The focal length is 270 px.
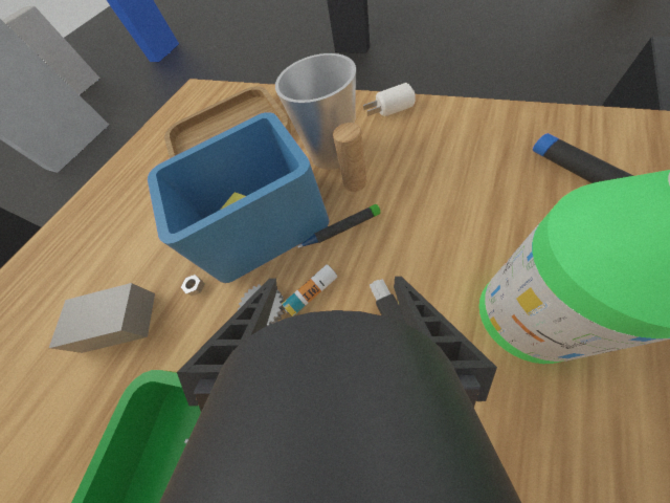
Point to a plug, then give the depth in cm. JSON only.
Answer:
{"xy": [386, 301], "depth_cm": 20.3}

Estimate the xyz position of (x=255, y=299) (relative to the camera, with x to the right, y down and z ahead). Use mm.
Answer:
(-42, 25, 140)

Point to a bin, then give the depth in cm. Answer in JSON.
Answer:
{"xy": [249, 218], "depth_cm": 20.2}

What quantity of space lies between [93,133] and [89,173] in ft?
1.313

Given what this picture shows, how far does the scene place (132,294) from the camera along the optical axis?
234 mm

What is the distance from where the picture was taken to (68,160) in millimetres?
1784

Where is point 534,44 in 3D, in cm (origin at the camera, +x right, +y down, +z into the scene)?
(112.6, -116.8, 150.5)

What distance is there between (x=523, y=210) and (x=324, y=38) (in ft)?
7.713

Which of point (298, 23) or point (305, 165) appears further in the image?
point (298, 23)

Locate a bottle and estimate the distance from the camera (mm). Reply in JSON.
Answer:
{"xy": [587, 275], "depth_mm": 100}

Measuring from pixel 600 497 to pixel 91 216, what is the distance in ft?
1.697

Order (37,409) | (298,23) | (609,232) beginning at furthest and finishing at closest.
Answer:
(298,23)
(37,409)
(609,232)

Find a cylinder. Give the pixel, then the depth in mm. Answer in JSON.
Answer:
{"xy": [351, 155], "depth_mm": 234}

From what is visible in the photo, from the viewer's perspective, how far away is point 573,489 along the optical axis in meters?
0.147

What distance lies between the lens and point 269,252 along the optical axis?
0.244 m

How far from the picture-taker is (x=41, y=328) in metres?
0.265

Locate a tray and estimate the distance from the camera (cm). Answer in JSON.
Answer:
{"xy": [140, 442], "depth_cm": 19.0}

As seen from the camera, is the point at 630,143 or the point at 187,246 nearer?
the point at 187,246

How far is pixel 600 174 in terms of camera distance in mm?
220

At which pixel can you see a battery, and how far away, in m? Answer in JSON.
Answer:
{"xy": [309, 290], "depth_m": 0.217}

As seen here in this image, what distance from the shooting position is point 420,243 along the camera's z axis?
0.235m

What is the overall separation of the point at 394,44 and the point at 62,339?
2.205 m

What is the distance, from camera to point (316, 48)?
75.91 inches
